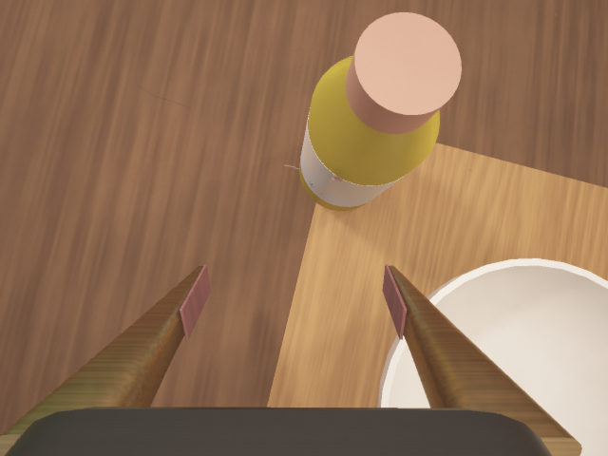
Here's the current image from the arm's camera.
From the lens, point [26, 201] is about 17.8 cm away.
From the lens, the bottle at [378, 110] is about 9.1 cm away.
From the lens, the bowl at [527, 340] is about 18.2 cm away.
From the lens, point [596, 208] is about 20.0 cm away.
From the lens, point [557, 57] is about 21.1 cm away.
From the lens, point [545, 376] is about 18.0 cm away.
